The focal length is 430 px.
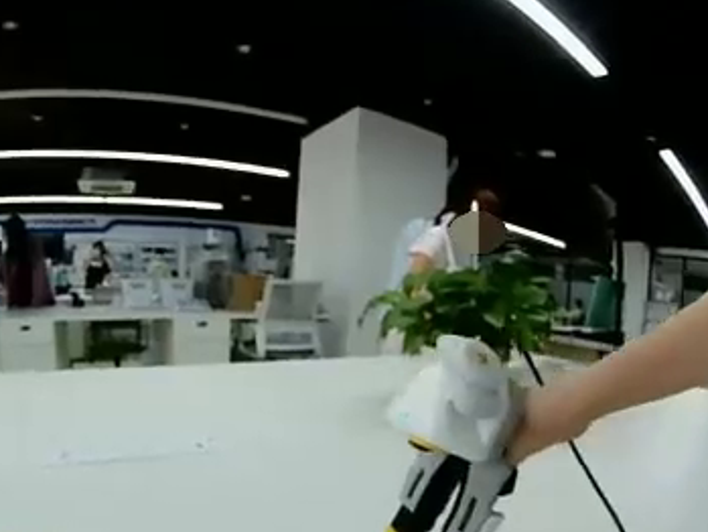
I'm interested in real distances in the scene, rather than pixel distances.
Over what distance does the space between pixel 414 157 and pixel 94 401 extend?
3165 mm

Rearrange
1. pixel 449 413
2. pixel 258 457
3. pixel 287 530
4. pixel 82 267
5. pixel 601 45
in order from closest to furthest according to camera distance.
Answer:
1. pixel 449 413
2. pixel 287 530
3. pixel 258 457
4. pixel 601 45
5. pixel 82 267

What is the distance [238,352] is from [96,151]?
2926 mm

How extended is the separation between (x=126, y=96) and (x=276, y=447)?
3.333m

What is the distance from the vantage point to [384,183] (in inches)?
131.05

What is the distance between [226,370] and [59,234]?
4556 mm

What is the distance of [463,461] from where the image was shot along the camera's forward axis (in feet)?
0.999

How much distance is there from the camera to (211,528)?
0.347 metres

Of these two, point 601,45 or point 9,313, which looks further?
point 9,313

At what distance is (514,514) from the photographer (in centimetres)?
41.1

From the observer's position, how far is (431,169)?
3550 mm

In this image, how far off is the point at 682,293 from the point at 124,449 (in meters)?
6.167

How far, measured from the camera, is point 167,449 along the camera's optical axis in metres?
0.529

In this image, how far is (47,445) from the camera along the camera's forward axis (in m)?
0.466

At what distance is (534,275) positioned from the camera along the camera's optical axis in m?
0.831

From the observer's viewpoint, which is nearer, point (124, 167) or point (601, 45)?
point (601, 45)

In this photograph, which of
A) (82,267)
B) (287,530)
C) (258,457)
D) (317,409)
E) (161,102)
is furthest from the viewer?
(82,267)

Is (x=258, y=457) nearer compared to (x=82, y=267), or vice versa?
(x=258, y=457)

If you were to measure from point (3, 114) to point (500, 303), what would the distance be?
13.380 feet

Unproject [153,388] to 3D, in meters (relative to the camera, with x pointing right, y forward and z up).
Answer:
(-0.435, 0.827, -0.256)

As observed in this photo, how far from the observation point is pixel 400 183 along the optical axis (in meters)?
3.401

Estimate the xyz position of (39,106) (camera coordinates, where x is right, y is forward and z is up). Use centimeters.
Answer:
(-256.8, 274.0, 149.8)

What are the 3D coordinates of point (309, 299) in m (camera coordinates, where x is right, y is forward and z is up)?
(-0.302, 2.896, -0.227)
